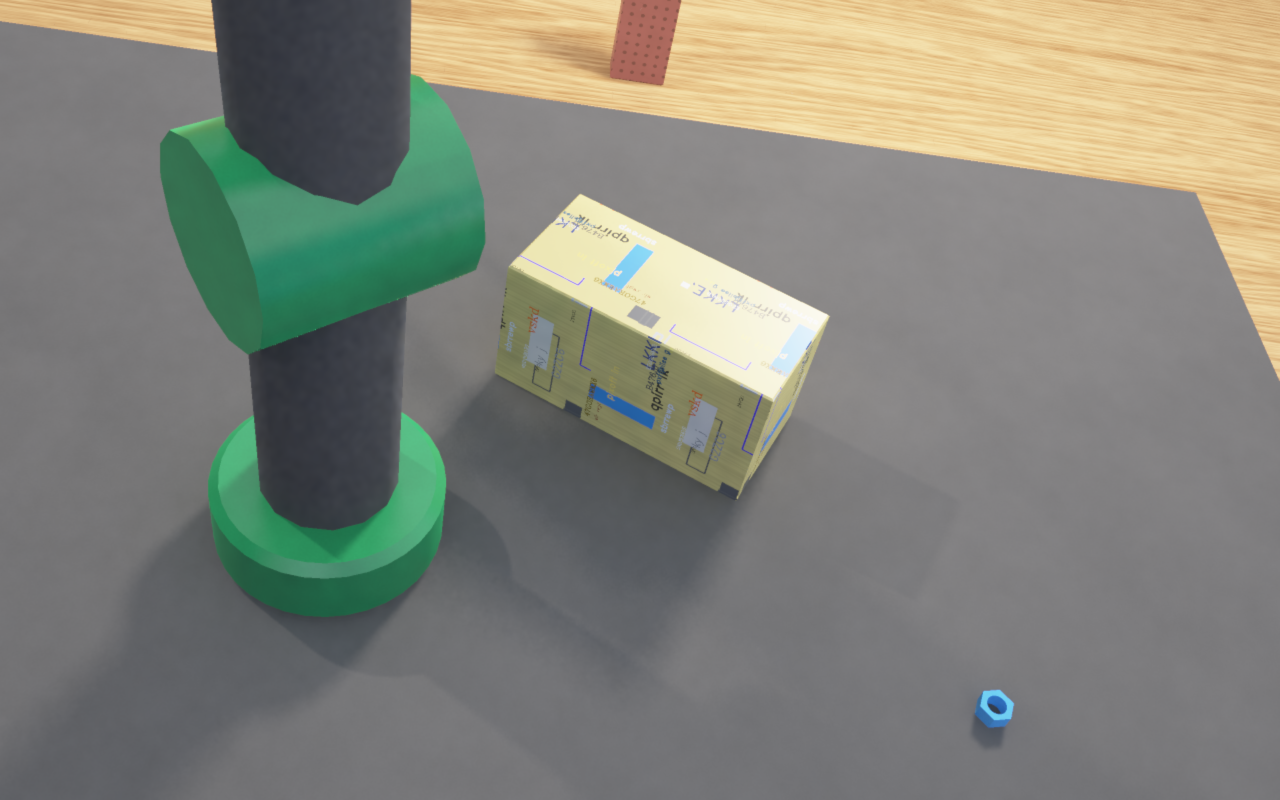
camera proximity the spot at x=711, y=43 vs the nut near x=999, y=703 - the nut near x=999, y=703
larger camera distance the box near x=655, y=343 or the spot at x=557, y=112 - the spot at x=557, y=112
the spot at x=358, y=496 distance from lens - 47.5 cm
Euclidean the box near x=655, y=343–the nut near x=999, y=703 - 20.3 cm
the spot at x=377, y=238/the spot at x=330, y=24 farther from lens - the spot at x=377, y=238
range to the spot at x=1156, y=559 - 59.0 cm
